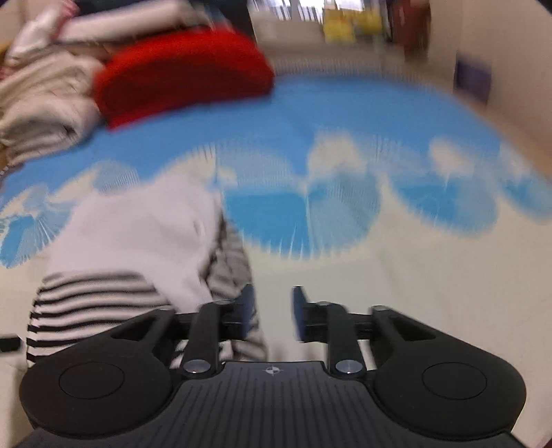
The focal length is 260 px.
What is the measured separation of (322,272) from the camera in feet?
1.05

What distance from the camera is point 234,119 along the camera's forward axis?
68.1 centimetres

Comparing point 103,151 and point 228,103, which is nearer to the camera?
point 103,151

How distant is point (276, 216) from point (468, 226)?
1.133 ft

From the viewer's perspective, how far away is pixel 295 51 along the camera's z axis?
41.44 inches

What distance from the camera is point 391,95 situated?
0.85 m

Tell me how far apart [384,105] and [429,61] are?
2.568 feet

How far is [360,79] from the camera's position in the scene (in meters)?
1.02

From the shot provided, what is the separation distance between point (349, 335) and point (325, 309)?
0.072 feet

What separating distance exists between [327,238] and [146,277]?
0.796 feet

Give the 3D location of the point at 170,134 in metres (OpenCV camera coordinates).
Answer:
(-0.285, -0.266, 0.637)

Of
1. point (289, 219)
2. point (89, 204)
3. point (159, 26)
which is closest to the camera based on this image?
point (89, 204)

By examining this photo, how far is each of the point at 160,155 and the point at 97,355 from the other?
0.59m

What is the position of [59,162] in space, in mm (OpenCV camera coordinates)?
(-706, -228, 609)

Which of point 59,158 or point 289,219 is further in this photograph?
point 59,158

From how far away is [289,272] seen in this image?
0.32 metres

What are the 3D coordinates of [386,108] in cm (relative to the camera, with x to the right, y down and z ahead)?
(38.0, -41.8, 74.9)

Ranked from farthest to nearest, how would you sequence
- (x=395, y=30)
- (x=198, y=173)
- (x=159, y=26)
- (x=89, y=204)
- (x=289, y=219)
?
(x=395, y=30)
(x=159, y=26)
(x=198, y=173)
(x=289, y=219)
(x=89, y=204)

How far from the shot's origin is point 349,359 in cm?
5.9

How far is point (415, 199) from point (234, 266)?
34.6cm

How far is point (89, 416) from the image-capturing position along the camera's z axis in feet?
0.10

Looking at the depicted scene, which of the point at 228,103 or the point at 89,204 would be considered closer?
the point at 89,204

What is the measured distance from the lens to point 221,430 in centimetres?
3.7
